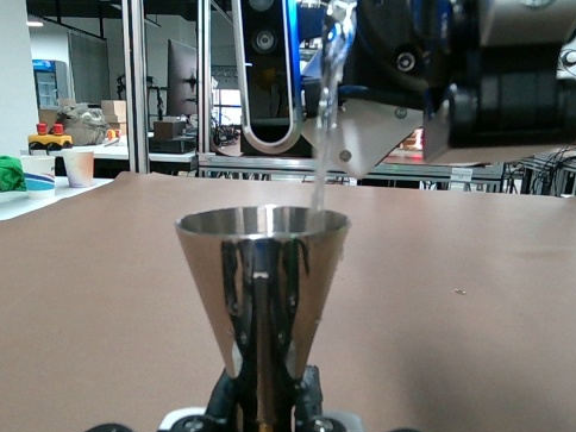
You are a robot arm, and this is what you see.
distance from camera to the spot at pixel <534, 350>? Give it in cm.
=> 39.0
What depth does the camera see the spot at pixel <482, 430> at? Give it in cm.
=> 28.6
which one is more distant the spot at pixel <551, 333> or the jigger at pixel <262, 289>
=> spot at pixel <551, 333>
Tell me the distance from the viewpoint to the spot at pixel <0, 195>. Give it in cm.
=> 98.6
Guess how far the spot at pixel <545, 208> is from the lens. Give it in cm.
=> 100.3
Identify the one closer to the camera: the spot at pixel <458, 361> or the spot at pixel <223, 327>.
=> spot at pixel <223, 327>
